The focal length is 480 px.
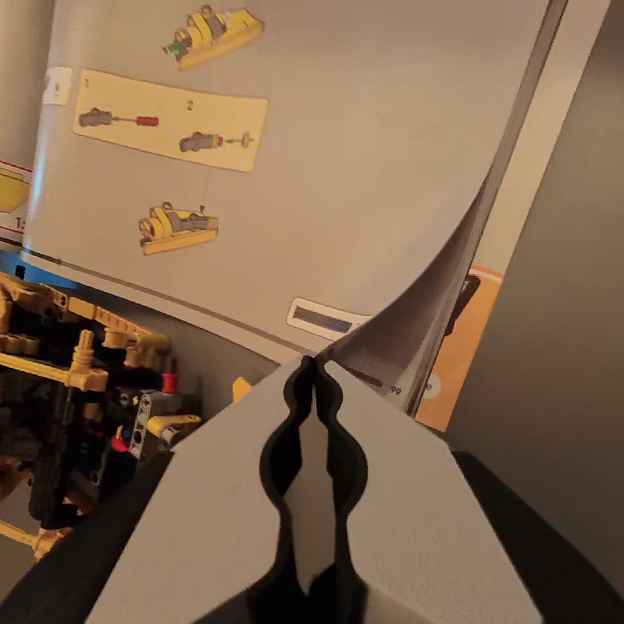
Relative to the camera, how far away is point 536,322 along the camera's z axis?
13.7 centimetres

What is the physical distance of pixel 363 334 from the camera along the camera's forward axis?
6.64 inches

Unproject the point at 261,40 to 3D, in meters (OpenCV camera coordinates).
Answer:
(-0.019, -0.102, 0.216)

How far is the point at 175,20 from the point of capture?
0.775 feet

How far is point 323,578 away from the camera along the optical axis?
6.40 inches

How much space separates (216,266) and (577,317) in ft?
0.470

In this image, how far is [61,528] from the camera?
0.206 m

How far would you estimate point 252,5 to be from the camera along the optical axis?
0.723ft

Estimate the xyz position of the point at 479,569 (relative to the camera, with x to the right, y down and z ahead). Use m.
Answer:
(0.025, 0.039, 0.065)

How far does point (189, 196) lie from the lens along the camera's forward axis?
22.8cm

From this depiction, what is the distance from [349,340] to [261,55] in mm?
123

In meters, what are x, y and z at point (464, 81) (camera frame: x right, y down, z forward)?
(0.047, -0.066, 0.162)

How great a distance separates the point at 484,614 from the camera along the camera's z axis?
0.058m

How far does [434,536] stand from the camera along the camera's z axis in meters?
0.071
